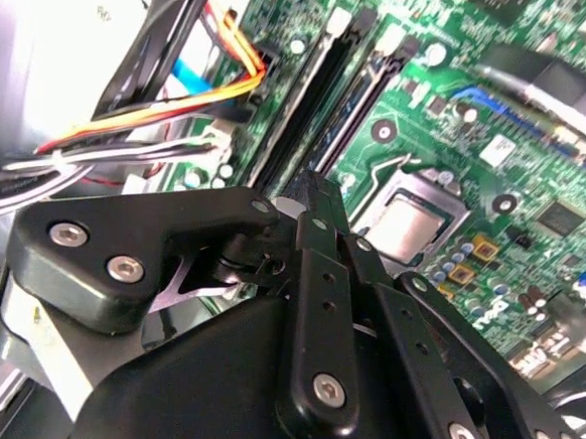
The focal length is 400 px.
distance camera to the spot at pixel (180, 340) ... 7.0 centimetres
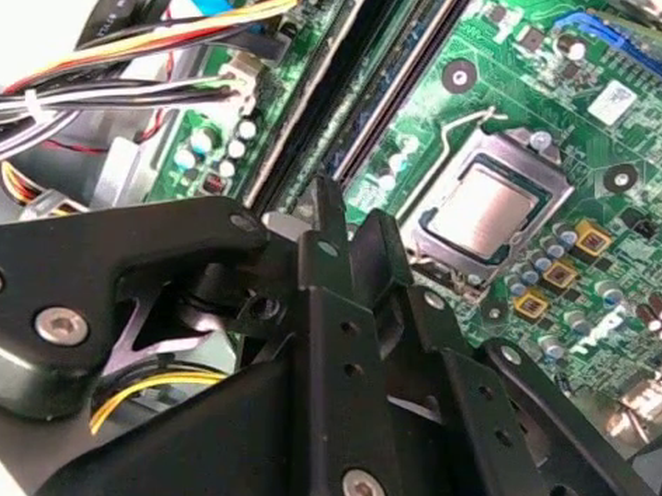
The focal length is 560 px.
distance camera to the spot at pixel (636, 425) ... 26.5 centimetres
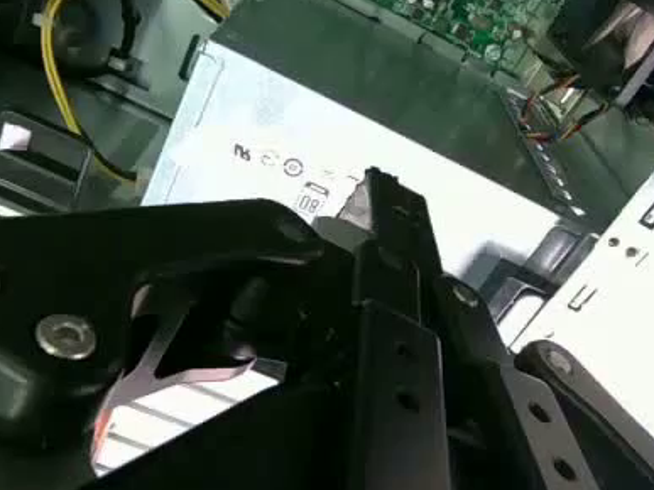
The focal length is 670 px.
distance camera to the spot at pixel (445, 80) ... 30.7 centimetres
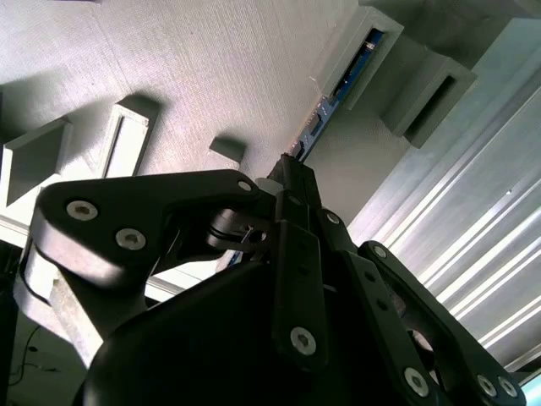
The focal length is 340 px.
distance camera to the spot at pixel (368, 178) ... 18.1 centimetres
